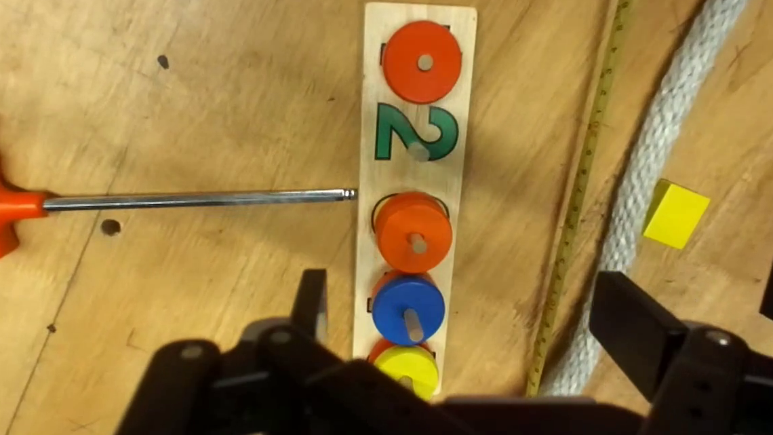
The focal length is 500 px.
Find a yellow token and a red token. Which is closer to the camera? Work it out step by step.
Yellow token: at (420, 368), depth ≈ 27.7 cm
Red token: at (422, 79), depth ≈ 22.9 cm
Comparison: 22.9 < 27.7
Answer: red token
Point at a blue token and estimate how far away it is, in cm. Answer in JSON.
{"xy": [397, 307], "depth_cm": 25.7}
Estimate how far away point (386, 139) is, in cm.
24.7
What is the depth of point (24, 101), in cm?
23.5
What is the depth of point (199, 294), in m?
0.274
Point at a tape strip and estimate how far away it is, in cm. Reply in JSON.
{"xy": [583, 165], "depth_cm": 25.6}
